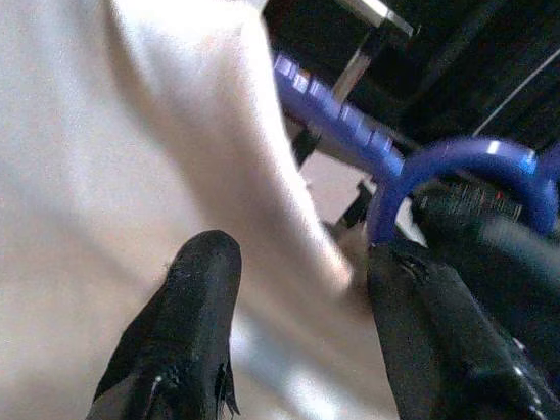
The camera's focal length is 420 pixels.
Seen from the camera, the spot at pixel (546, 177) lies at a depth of 4 inches.
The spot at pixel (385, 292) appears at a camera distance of 3 inches.
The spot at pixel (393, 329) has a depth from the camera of 3 inches.
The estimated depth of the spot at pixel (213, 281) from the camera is 3 inches.
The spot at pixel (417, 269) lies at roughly 3 inches from the camera.
